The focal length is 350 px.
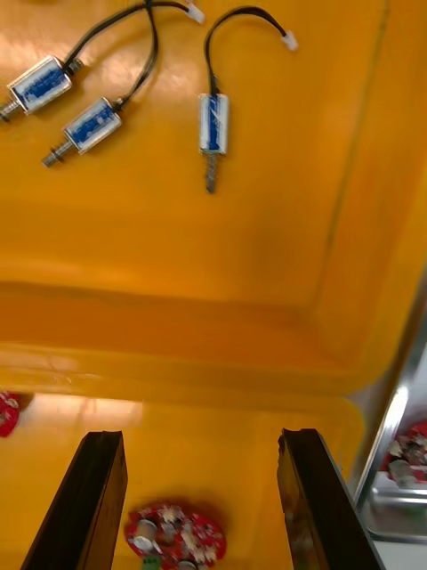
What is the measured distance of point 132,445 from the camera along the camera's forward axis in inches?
10.94

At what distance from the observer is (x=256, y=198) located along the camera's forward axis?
0.217m

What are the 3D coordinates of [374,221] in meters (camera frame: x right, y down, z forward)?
(0.090, -0.029, 0.184)

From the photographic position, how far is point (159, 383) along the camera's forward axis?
184 mm

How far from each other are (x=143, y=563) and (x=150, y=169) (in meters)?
0.343

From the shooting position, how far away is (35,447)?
0.901 ft

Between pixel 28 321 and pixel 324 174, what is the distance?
0.631 ft

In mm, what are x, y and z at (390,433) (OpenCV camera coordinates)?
(139, 118, 259)

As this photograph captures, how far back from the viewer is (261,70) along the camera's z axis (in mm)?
193

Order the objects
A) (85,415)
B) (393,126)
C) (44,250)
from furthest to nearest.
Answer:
(85,415)
(44,250)
(393,126)

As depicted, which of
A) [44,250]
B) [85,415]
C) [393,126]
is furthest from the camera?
[85,415]

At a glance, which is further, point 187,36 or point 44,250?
point 44,250

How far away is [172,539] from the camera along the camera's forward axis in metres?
0.304

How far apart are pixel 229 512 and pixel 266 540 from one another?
0.120 feet

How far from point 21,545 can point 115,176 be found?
33.7cm

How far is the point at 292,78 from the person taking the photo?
7.67 inches

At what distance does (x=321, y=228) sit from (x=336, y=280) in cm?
3.5

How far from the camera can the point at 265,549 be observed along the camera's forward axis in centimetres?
29.0

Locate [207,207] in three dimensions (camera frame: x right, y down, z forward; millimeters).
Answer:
(2, -43, 217)

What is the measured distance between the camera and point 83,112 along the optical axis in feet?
0.645

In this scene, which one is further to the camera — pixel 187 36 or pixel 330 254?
pixel 330 254

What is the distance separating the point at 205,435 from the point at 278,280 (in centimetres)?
14.0
